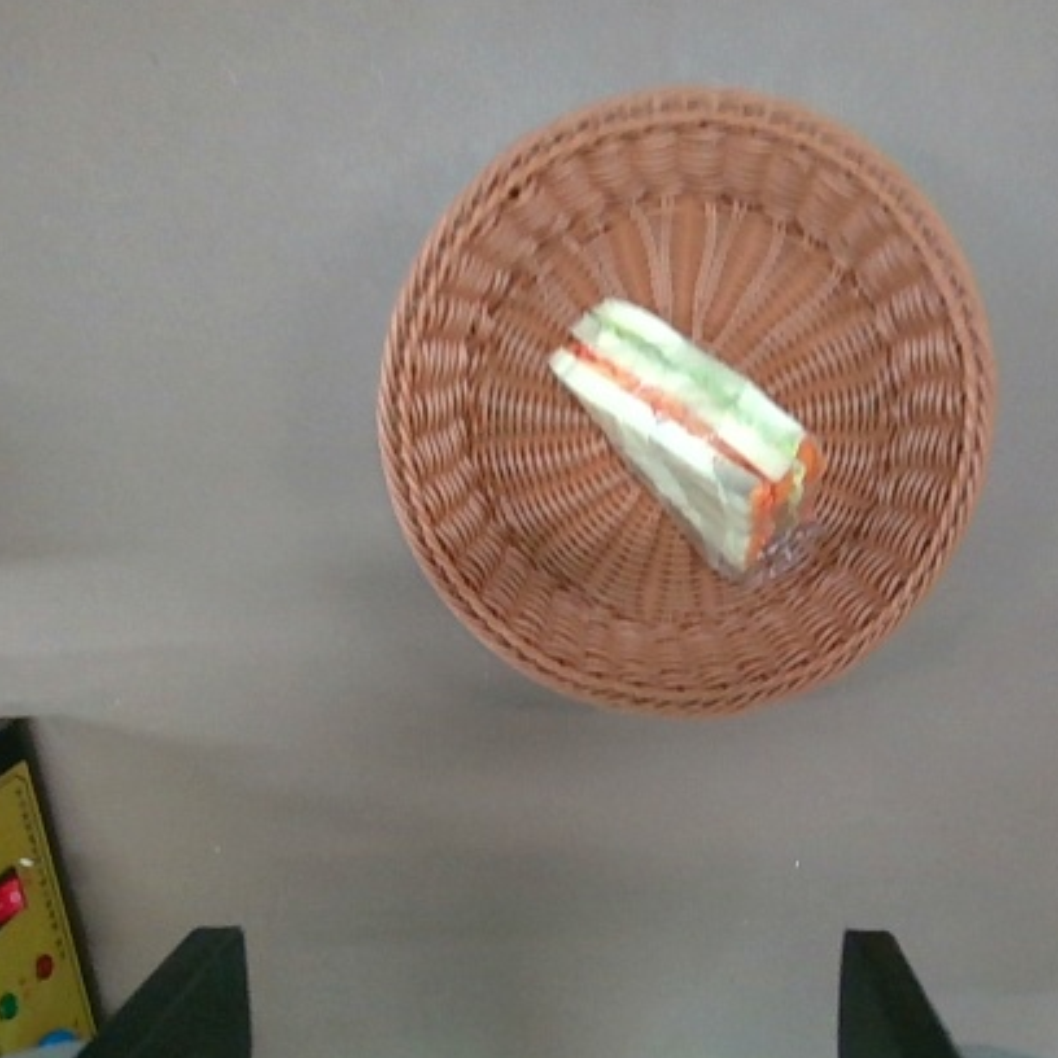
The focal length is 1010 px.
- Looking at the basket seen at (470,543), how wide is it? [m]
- Best guess: 0.292 meters.
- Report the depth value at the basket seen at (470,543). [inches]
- It's about 20.4 inches away.
